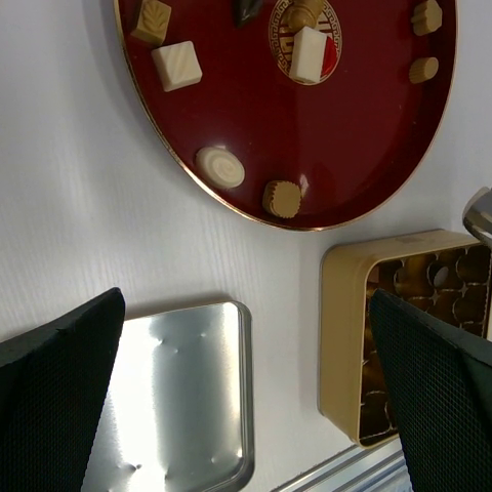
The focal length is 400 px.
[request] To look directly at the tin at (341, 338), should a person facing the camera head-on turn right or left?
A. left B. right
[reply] A. left
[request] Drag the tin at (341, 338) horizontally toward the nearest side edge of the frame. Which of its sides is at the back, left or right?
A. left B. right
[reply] A. left
